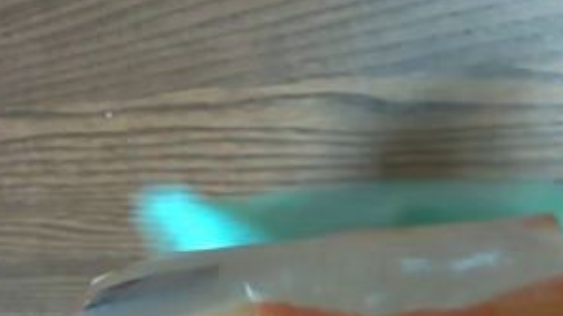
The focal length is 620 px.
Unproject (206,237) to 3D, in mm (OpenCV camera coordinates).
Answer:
(-33, 36, 286)

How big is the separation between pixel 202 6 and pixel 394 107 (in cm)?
9.2

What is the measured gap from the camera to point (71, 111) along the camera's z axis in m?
0.303

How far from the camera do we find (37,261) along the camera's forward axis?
0.320 metres

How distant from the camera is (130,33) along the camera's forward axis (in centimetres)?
28.9

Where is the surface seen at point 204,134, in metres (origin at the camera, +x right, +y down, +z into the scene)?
(-0.033, -0.010, 0.282)

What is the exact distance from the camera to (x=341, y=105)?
259 mm

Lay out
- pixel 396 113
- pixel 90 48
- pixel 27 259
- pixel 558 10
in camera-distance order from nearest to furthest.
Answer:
1. pixel 558 10
2. pixel 396 113
3. pixel 90 48
4. pixel 27 259

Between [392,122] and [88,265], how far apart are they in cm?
16.3

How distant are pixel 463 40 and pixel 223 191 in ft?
0.396

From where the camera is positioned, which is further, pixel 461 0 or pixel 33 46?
pixel 33 46

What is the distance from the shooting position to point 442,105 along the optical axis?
24.5cm

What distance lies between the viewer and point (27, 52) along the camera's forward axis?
308mm

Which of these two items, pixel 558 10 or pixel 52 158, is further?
pixel 52 158

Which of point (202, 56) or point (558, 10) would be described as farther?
point (202, 56)

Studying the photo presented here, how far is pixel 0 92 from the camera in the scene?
12.41 inches

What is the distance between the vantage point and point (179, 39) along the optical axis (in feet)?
0.922

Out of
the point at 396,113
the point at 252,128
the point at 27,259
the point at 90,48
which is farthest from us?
the point at 27,259

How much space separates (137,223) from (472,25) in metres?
0.173

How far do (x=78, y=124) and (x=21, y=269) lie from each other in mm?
82

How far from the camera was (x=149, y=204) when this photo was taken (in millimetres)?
295

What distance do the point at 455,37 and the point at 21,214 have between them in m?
0.221

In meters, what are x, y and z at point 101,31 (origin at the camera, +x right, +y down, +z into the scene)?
(-0.077, -0.054, 0.294)
